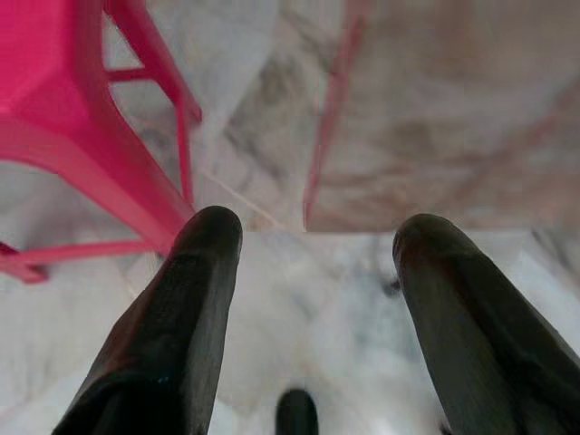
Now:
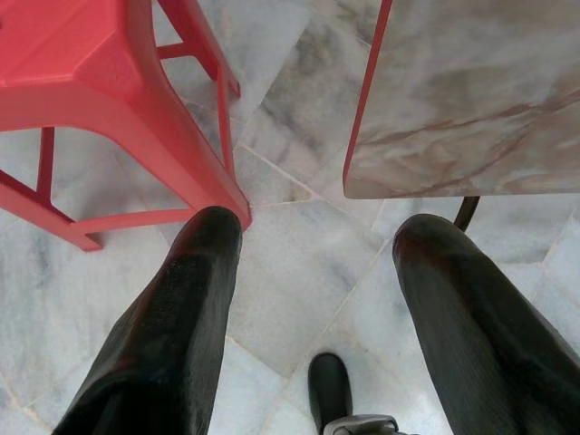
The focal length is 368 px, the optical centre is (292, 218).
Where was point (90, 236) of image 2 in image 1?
[32, 268]
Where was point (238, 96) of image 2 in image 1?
[200, 122]
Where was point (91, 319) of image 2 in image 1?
[30, 358]
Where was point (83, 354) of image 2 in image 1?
[19, 399]
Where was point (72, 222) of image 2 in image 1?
[14, 252]
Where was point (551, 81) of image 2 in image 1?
[500, 134]
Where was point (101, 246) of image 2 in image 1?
[45, 279]
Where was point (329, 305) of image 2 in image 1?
[290, 338]
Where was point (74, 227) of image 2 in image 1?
[15, 258]
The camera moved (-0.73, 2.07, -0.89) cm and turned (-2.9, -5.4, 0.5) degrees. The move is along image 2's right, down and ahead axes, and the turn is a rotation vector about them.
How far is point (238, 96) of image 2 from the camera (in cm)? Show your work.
In image 1: (200, 122)
Lens distortion: small
Without the rotation = (200, 122) rotated by (2.9, 5.4, -0.5) degrees = (234, 105)
Disparity in y = 105 − 96 = 9 px, too small to triangulate
Estimated depth ≈ 78.2 cm
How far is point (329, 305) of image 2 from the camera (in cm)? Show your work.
In image 1: (290, 338)
Lens distortion: small
Without the rotation = (290, 338) rotated by (2.9, 5.4, -0.5) degrees = (326, 318)
Disparity in y = 318 − 305 = 13 px
Pixels from centre = 318 − 218 = 100 px
Depth = (focal length × move down − pixels from centre × move ahead) ÷ disparity = (368 × 2.07 − 100 × (-0.89)) ÷ 13 = (761.76 − (-89)) ÷ 13 = 850.76 ÷ 13 = 65.4 cm
